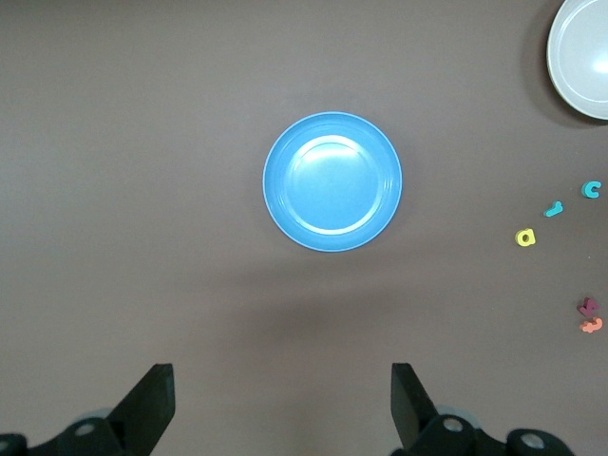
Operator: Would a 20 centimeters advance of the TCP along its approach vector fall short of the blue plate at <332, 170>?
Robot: yep
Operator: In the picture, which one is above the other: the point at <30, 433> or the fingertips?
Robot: the fingertips
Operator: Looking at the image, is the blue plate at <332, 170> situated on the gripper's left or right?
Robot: right
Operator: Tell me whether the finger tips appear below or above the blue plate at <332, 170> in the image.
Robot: below
